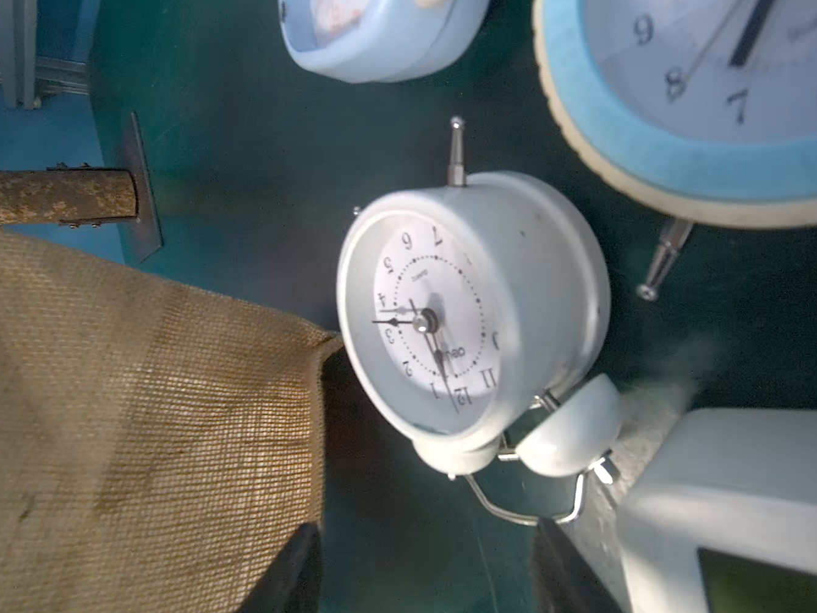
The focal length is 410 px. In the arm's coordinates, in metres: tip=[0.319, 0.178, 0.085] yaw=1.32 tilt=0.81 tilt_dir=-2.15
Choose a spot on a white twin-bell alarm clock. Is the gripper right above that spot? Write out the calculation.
White twin-bell alarm clock: pixel (470, 312)
Where the gripper would land: (567, 440)
Gap right in the picture: about -0.011 m
Gap up in the picture: about 0.049 m
Picture right, in the arm's axes = (cos(yaw), sin(yaw)) = (cos(1.32), sin(1.32)) = (0.248, 0.969)
Picture up, in the arm's axes = (-sin(yaw), cos(yaw)) = (-0.969, 0.248)
Move = gap right * picture right + gap up * picture up = -0.011 * (0.248, 0.969) + 0.049 * (-0.969, 0.248) = (-0.050, 0.001) m
Target = tip + move = (0.319, 0.178) + (-0.050, 0.001) = (0.269, 0.179) m
Distance to move = sqrt((-0.050)^2 + 0.001^2) = 0.050 m
Lined up (within 0.02 m)? 0.050 >= 0.02, so no
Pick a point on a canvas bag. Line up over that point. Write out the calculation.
Canvas bag: pixel (68, 382)
Where the gripper would land: (567, 440)
Gap right in the picture: about -0.137 m
Gap up in the picture: about 0.016 m
Picture right, in the arm's axes = (cos(yaw), sin(yaw)) = (cos(1.32), sin(1.32)) = (0.248, 0.969)
Picture up, in the arm's axes = (-sin(yaw), cos(yaw)) = (-0.969, 0.248)
Move = gap right * picture right + gap up * picture up = -0.137 * (0.248, 0.969) + 0.016 * (-0.969, 0.248) = (-0.049, -0.129) m
Target = tip + move = (0.319, 0.178) + (-0.049, -0.129) = (0.270, 0.049) m
Distance to move = sqrt((-0.049)^2 + (-0.129)^2) = 0.138 m
Lined up already (within 0.02 m)? 0.138 >= 0.02, so no
